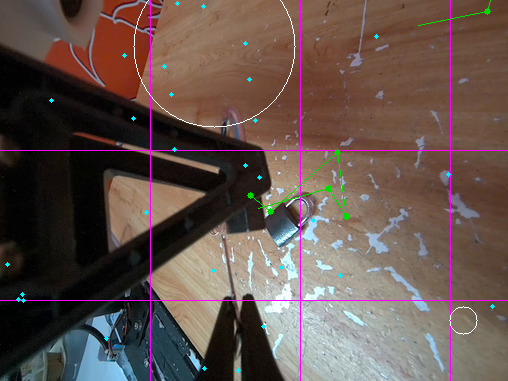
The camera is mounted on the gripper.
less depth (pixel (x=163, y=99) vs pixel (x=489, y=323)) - Pixel (x=489, y=323).
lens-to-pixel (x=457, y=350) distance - 14.3 centimetres.
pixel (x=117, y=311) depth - 38.8 centimetres.
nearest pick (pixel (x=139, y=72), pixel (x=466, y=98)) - Pixel (x=466, y=98).
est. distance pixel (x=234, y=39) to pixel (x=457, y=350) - 40.3 centimetres.
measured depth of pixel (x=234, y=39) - 33.4 centimetres.
